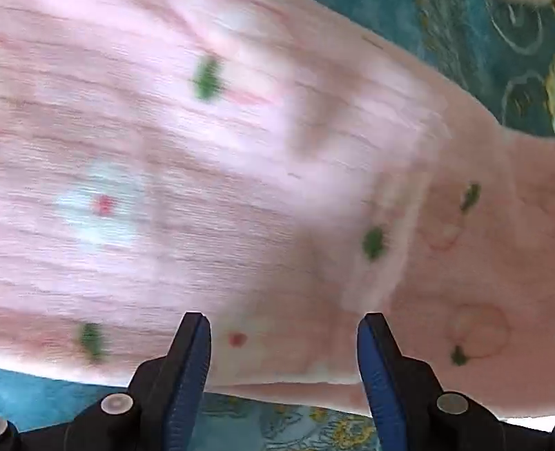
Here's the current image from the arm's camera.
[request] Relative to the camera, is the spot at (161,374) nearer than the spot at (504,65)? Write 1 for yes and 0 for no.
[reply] 1
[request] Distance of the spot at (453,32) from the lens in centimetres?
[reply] 28.6 centimeters
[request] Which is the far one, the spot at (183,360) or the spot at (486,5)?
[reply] The spot at (486,5)
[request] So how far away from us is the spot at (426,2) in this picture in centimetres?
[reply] 27.3 centimeters
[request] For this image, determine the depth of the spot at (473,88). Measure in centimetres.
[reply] 29.9 centimeters
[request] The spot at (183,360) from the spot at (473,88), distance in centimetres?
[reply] 30.6 centimeters
